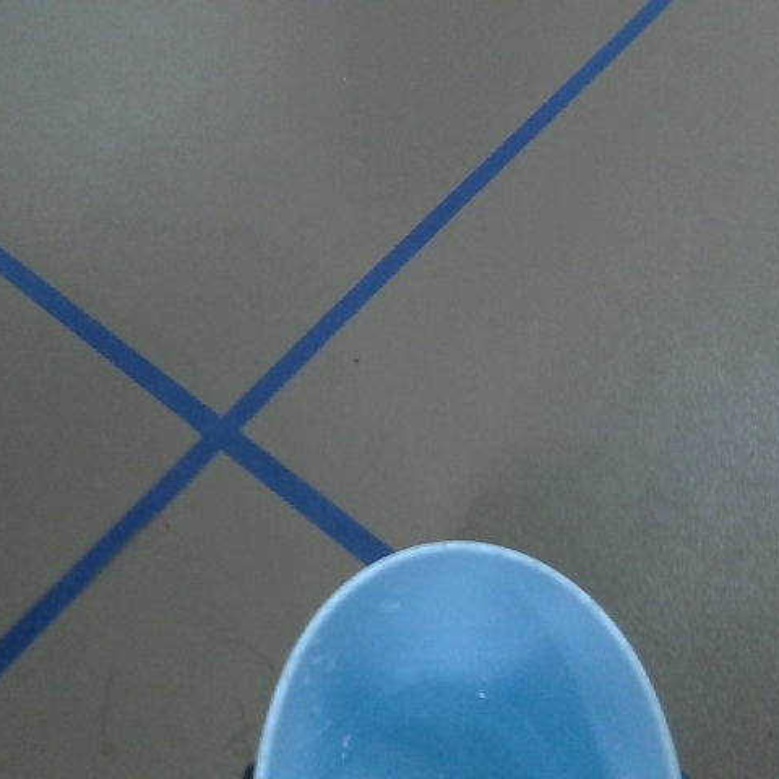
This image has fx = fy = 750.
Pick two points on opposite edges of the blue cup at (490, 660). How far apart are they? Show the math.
Physical size ≈ 6.6 cm
Edges: (289, 660), (636, 660)
Apparent size = 636 − 289 = 347 px
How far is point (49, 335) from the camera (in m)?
0.323
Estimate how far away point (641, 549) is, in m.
0.257
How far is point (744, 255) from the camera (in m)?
0.319
